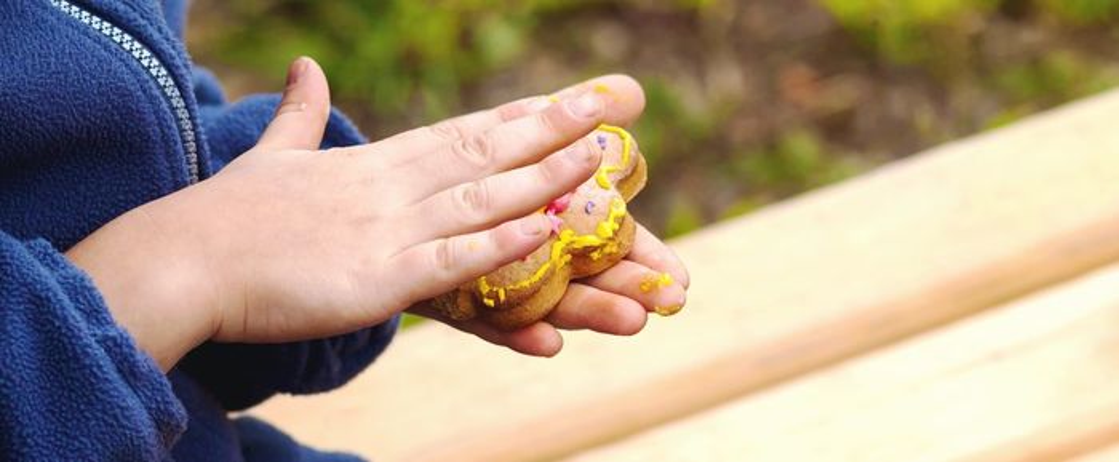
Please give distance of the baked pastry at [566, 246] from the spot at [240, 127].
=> 14.2 cm
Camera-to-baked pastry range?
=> 71.1 cm
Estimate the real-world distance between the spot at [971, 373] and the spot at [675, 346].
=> 10.0 cm
